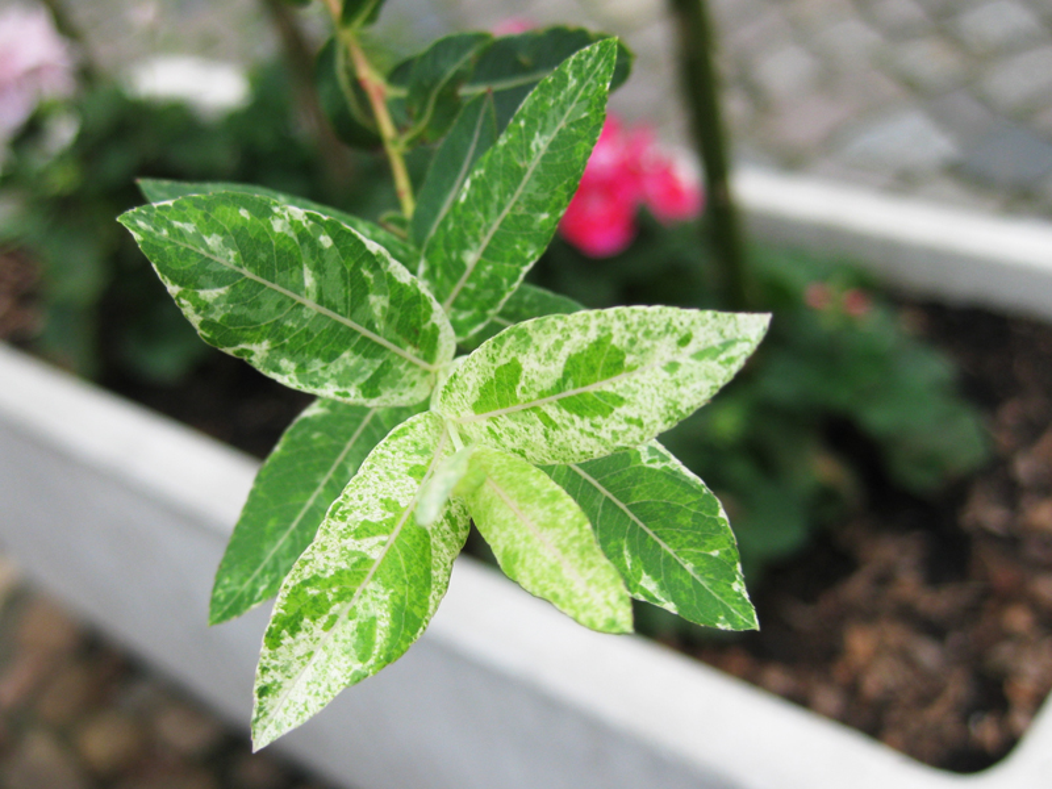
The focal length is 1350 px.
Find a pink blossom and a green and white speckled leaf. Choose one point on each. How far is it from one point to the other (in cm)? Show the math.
Pink blossom: pixel (626, 191), depth ≈ 60.9 cm
Green and white speckled leaf: pixel (297, 295), depth ≈ 18.5 cm
Offset in the image plane ≈ 11.0 cm
Depth offset = 60.9 − 18.5 = 42.4 cm
Straight-line distance = √(offset in the image plane² + depth offset²) = √(11.0² + 42.4²) = 43.8 cm
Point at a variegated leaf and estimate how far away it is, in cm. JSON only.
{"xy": [360, 581], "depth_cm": 17.8}
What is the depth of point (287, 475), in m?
0.211
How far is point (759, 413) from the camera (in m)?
0.606
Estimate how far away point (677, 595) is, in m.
0.182
